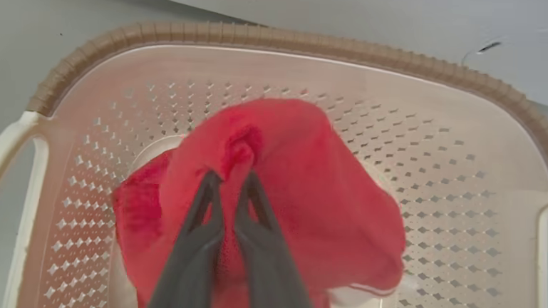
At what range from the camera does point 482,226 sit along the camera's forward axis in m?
0.258

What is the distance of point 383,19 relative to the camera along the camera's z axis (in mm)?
282

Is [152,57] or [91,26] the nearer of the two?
[152,57]

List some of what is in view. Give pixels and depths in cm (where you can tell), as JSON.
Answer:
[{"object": "cream-white perforated plastic basket", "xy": [355, 49], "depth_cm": 20.1}, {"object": "soft red fabric clothes", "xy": [327, 194]}]

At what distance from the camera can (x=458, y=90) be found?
216 mm

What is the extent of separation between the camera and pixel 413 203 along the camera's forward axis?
0.320m

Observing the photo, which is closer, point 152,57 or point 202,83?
point 152,57

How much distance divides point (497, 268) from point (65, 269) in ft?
0.925

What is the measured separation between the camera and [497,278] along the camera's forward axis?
0.243 metres

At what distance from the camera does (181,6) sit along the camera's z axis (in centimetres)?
33.5

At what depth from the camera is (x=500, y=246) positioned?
244 mm

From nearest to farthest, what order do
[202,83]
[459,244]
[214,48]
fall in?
[214,48]
[202,83]
[459,244]

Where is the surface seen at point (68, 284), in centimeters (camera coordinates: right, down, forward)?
(-13.2, 8.4, 21.3)

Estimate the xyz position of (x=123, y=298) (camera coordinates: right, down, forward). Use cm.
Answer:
(-12.0, 11.6, 26.9)

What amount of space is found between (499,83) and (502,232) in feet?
0.334

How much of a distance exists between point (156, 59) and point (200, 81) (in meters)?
0.035

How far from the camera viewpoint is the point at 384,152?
30.5cm

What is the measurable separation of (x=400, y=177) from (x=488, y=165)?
82 millimetres
